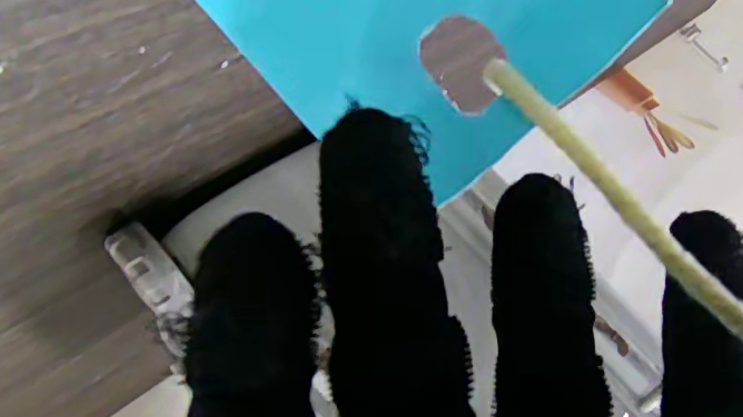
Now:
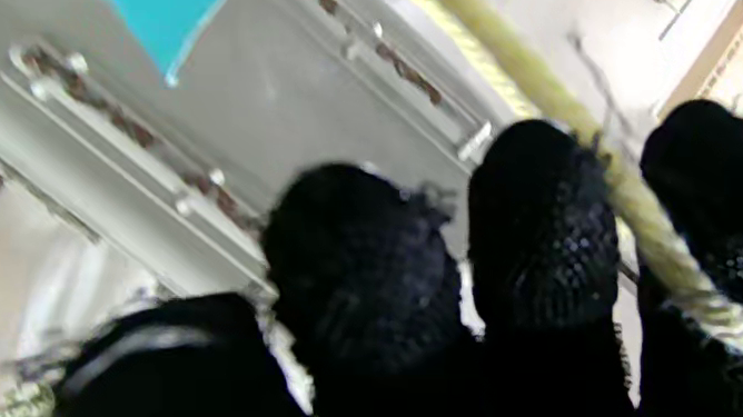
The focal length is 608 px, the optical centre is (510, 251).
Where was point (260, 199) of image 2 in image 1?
out of view
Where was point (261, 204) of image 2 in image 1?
out of view
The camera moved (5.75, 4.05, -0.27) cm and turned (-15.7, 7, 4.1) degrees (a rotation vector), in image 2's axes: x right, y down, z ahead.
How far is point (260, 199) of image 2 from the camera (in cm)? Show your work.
In image 1: out of view, so can't triangulate
Depth ≈ 27.3 cm
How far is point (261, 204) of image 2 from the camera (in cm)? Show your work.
In image 1: out of view, so can't triangulate
Depth ≈ 27.3 cm
